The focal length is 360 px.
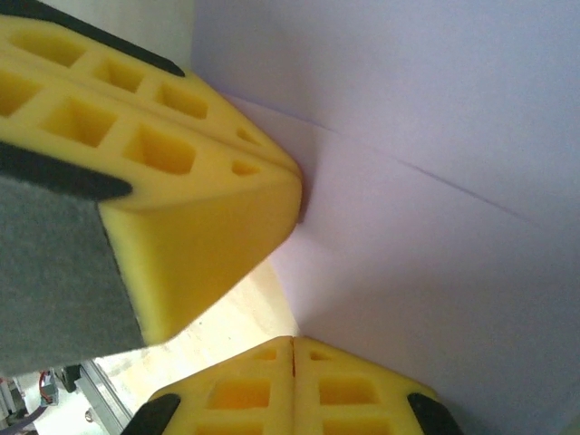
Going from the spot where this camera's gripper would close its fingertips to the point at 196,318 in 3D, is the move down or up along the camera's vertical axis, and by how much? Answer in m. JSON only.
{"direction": "up", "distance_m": 0.017}

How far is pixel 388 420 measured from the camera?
0.189 feet

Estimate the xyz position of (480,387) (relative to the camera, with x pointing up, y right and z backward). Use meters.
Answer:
(-0.029, 0.034, -0.062)

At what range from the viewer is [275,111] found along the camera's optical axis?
0.254 ft

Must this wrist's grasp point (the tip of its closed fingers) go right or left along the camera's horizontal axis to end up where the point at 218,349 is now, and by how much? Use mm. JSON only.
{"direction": "left", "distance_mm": 25}

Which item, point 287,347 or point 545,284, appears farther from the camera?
point 287,347

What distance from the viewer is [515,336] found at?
56 millimetres

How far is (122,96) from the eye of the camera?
62 millimetres

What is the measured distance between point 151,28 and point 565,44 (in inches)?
3.86

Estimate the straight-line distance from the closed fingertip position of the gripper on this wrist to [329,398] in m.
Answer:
0.022

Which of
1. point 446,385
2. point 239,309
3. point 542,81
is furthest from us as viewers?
point 239,309

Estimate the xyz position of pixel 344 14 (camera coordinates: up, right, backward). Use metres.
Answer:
(0.036, 0.009, -0.061)

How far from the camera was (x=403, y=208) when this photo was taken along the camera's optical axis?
63mm

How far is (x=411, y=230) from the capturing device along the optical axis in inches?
2.49

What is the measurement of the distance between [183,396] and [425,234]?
0.170ft

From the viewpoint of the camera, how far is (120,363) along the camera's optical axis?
209 millimetres

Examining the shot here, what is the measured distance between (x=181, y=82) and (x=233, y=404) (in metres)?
0.068

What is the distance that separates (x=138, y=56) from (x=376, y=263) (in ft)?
0.215

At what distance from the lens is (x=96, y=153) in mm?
49

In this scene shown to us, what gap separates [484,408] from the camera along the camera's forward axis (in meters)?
0.063

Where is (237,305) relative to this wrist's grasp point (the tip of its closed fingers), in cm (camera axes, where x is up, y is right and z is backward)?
(1.0, -1.6, -1.4)

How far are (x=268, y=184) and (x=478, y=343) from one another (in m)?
0.045

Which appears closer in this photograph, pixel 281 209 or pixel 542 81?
pixel 542 81

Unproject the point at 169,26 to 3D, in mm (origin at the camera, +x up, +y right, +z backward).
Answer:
(52, -32, -95)

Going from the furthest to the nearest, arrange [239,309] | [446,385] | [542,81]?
[239,309] → [446,385] → [542,81]

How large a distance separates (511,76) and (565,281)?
0.097 feet
